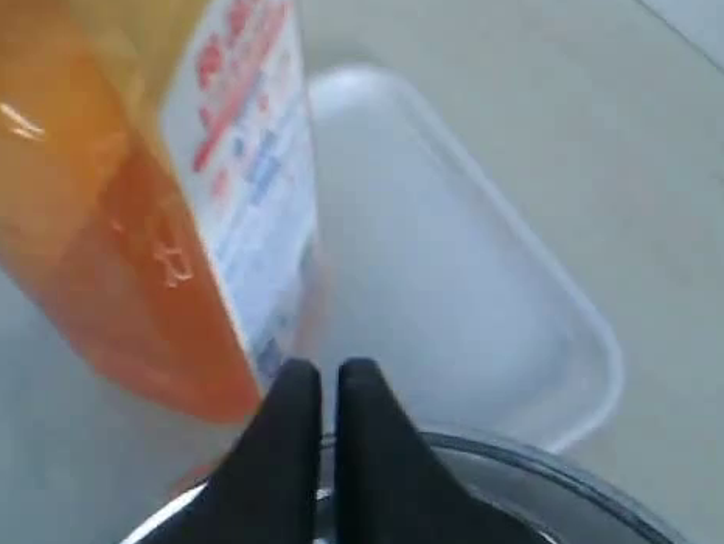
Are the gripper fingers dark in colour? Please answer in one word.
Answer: Yes
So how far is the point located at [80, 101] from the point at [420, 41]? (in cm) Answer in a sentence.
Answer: The distance from the point located at [80, 101] to the point at [420, 41] is 29.4 centimeters.
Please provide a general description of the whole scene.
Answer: An orange package with a white label bearing red and blue print stands at the left, beside a shallow white tray with rounded corners on a pale surface. Two dark gripper fingers extend from the bottom of the view, in front of the curved rim of a round, shiny object. The image is somewhat blurry.
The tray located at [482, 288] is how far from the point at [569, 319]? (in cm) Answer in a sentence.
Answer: The vector from the point at [569, 319] to the tray located at [482, 288] has a length of 3.8 centimeters.
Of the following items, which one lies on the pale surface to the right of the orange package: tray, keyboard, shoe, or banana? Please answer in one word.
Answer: Tray
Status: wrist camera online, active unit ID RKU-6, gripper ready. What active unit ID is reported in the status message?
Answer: The active unit ID reported is RKU-6.
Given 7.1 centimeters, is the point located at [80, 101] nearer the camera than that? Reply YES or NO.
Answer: NO.
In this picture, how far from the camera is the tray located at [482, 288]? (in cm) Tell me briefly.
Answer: The tray located at [482, 288] sits 33.3 centimeters from the camera.
